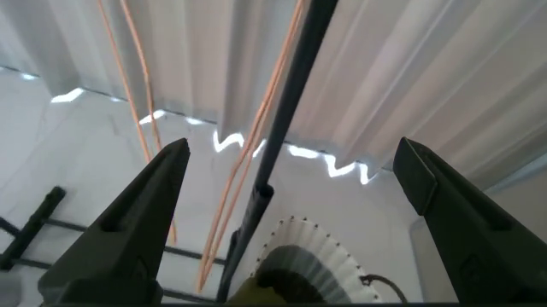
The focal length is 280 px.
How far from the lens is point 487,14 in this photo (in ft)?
2.693

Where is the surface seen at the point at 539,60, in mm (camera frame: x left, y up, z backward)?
(-896, 310, -910)

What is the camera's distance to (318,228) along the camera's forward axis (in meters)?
0.758

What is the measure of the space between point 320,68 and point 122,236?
1.038 meters

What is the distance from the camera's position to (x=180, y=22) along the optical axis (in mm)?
1012

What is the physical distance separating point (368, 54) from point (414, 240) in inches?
35.15

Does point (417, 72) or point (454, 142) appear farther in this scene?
point (454, 142)

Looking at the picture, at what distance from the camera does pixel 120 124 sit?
1.336 m

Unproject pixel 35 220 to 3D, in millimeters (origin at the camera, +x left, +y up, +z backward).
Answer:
(848, -241, -986)

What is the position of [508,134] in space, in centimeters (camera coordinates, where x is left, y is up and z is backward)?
(-102.0, 8.3, -116.7)

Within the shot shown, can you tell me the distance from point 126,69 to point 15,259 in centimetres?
78.7

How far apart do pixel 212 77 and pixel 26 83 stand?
96.4 cm

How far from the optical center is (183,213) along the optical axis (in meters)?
1.158

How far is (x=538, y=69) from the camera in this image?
936 mm

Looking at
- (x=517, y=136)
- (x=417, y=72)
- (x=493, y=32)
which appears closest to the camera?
(x=493, y=32)

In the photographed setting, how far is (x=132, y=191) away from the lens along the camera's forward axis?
15.8 centimetres

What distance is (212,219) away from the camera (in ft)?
3.828

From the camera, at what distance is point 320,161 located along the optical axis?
1.465 meters

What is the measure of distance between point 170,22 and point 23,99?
883 millimetres

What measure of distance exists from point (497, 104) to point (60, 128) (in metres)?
1.864

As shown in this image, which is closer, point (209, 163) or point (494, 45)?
point (494, 45)

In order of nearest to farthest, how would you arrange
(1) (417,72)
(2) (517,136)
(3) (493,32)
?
(3) (493,32), (1) (417,72), (2) (517,136)
